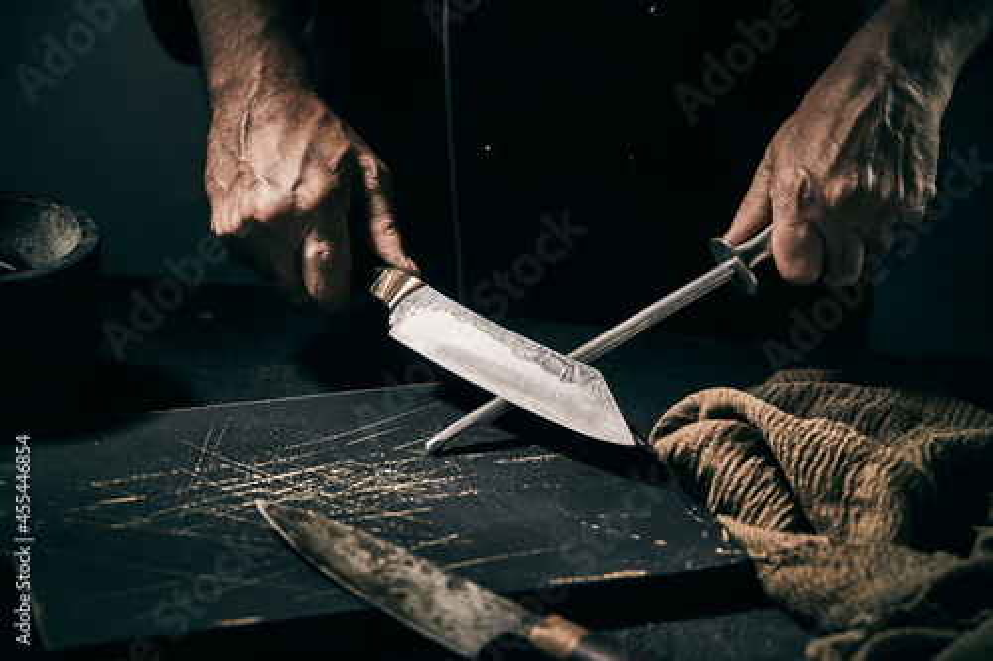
(1) Work out how far the chef's knife at pixel <427, 592> is from the camera's viewpoint. No need to be exact. Spell it out.
Solution: seventy-four centimetres
(2) Along the viewing direction, how far away is the honing steel rod at pixel <640, 322>? No need to be exact. Spell it out.
Solution: eighty-eight centimetres
(3) Need to know the nearer one: point <171, 318> or point <884, 118>.
Solution: point <884, 118>
(4) How much distance lies between the honing steel rod at pixel <640, 322> and the chef's knife at pixel <427, 592>, point to point? No need to be exact. Spell it out.
Solution: twenty-four centimetres
(5) Please report the distance between the lens and point <241, 199>. No need to be exact. Spell it out.
Solution: ninety-two centimetres
